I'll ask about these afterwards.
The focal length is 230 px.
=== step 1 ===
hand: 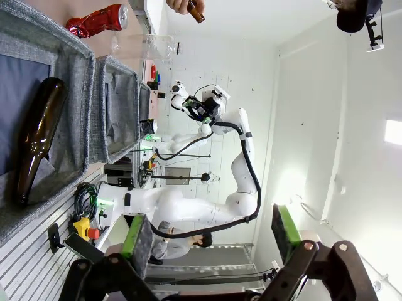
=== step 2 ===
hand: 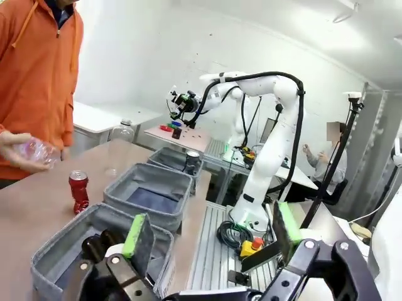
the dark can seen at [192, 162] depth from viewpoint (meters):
1.0
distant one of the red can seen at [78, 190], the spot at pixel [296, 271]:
red can seen at [78, 190]
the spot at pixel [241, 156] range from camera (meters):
2.2
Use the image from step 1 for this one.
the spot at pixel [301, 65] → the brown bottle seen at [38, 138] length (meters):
3.1
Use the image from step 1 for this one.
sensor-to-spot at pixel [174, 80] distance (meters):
3.4
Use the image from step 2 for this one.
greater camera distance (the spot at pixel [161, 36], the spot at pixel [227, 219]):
spot at pixel [161, 36]
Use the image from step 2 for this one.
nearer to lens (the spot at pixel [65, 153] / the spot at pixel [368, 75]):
spot at pixel [65, 153]
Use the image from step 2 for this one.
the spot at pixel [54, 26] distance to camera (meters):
0.5
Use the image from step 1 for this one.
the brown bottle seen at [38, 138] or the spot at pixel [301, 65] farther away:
spot at pixel [301, 65]
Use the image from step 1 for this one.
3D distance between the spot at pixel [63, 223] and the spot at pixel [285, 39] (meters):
3.5
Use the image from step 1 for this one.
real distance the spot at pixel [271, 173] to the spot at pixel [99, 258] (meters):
3.4
